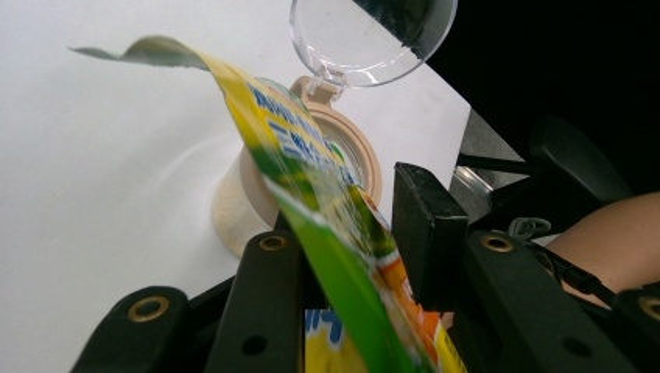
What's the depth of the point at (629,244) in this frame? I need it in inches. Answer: ~10.7 inches.
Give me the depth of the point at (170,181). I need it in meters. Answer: ~0.234 meters.
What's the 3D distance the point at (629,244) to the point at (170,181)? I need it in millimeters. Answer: ~359 millimeters.
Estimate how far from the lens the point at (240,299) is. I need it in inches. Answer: ~2.4 inches.
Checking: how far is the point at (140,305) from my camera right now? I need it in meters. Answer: ~0.061 meters.
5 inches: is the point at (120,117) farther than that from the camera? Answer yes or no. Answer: Yes.
